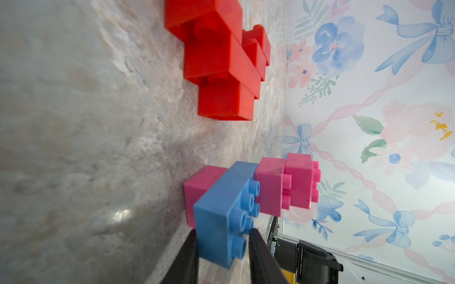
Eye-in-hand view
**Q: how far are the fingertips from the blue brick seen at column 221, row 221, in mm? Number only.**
29

